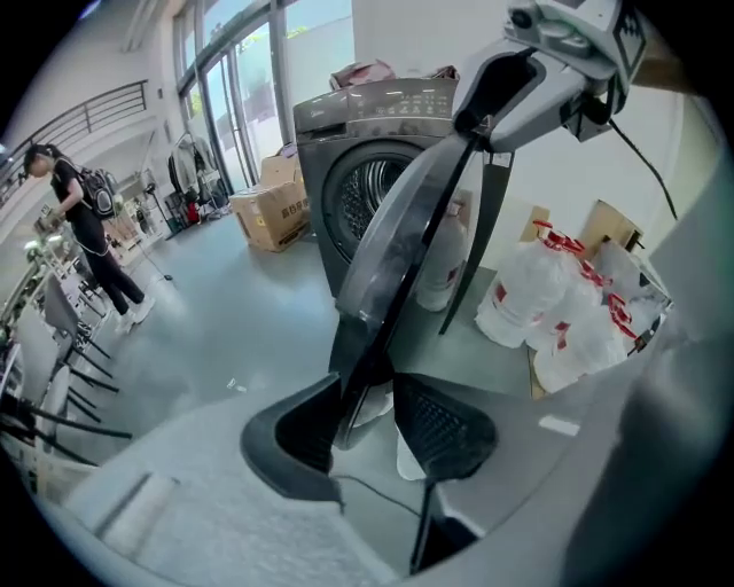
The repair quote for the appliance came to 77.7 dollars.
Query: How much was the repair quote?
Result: The repair quote was 77.7 dollars.
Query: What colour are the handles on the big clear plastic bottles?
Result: The handles on the bottles are red.
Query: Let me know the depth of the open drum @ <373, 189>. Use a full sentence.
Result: The depth of the open drum @ <373, 189> is 0.492 meters.
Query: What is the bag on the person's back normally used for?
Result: Carrying belongings
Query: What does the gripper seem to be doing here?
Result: It seems to be moving the door of a front-loading appliance.
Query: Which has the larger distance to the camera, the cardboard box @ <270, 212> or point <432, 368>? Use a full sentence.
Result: Checking the cardboard box @ <270, 212> against point <432, 368>, the farther from the camera turns out to be the cardboard box @ <270, 212>.
